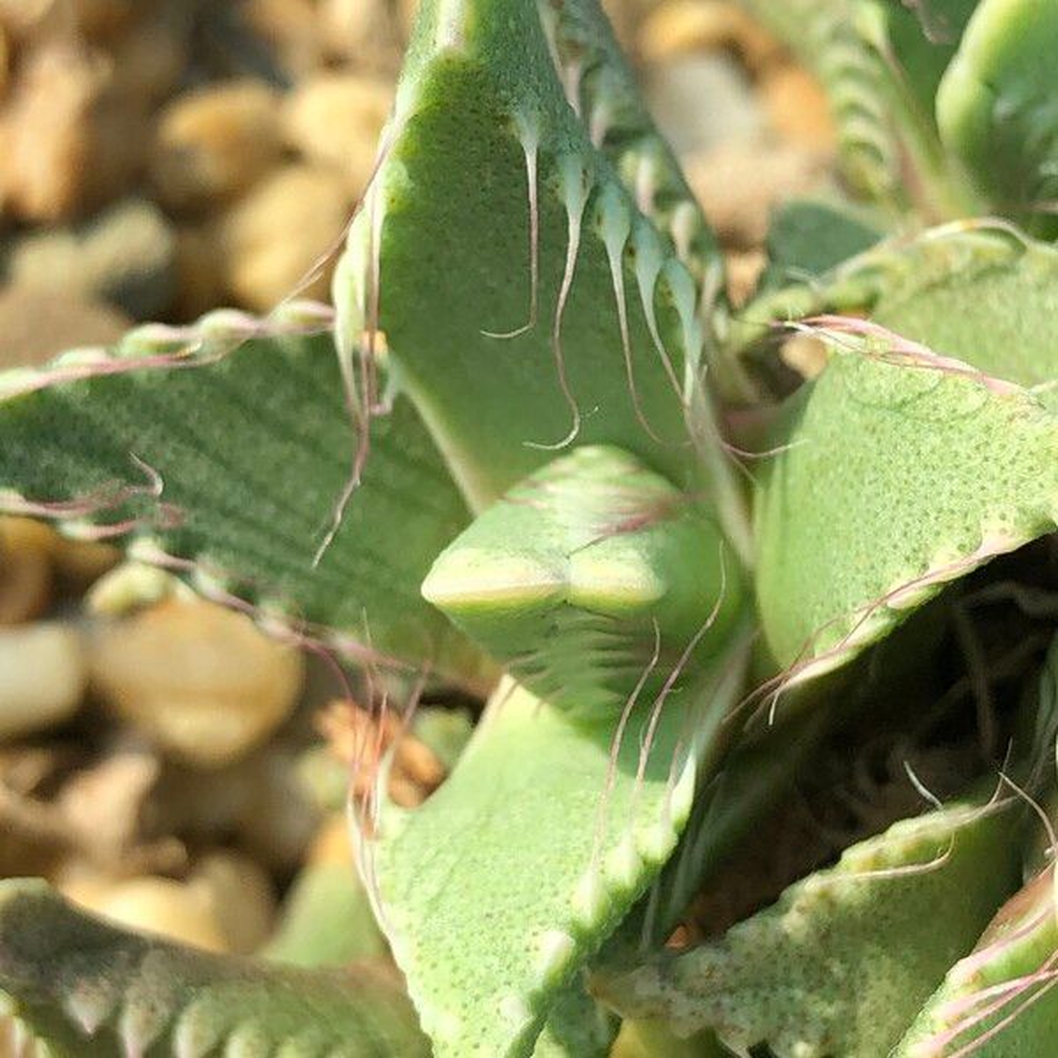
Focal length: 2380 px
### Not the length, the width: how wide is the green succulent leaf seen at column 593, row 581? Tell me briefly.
Looks like 0.5 in.

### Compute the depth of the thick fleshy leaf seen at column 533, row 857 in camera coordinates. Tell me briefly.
Approximately 3.8 in.

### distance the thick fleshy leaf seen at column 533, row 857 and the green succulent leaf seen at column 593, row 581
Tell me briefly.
Roughly 0.5 in in a straight line.

